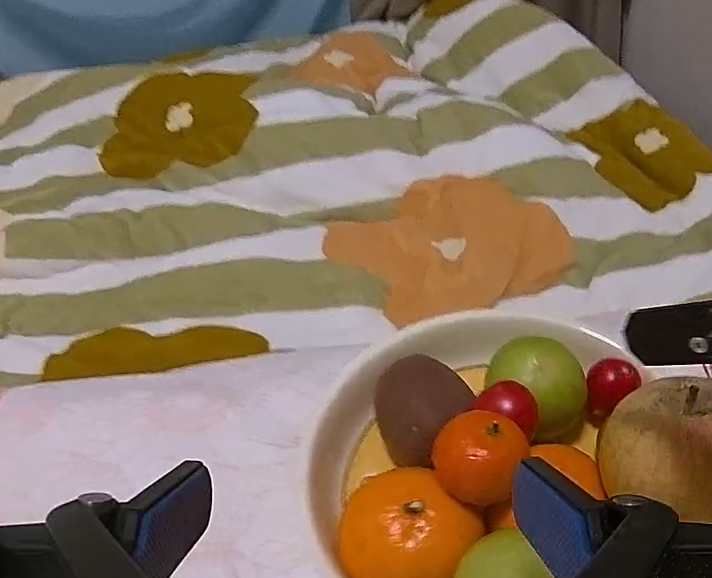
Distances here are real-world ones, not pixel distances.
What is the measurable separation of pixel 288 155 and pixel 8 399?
526mm

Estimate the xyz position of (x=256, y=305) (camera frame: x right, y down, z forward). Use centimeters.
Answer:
(-10.3, 1.7, 65.3)

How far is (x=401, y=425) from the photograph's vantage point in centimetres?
29.0

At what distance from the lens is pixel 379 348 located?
324mm

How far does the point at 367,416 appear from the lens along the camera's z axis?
317 mm

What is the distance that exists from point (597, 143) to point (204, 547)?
791 mm

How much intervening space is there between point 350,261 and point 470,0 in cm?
66.0

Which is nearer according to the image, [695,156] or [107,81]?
[695,156]

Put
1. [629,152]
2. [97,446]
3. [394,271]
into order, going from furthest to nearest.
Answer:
[629,152] → [394,271] → [97,446]

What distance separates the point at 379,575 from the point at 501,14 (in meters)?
1.012

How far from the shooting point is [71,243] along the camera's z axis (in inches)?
29.43

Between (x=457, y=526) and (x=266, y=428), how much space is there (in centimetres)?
13.4

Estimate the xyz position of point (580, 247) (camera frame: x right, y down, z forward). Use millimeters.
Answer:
(253, -49, 684)

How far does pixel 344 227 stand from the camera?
0.740 m

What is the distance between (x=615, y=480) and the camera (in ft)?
0.736

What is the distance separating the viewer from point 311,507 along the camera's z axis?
26.1cm

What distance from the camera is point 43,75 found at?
1.049m

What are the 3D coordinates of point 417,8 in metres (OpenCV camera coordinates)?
(0.121, -0.559, 1.169)

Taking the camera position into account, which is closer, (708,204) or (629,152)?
(708,204)

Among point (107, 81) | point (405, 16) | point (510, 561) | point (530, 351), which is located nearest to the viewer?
point (510, 561)

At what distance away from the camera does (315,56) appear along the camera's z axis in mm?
1071

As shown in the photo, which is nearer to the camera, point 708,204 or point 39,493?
point 39,493

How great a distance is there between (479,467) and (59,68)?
1.456 metres
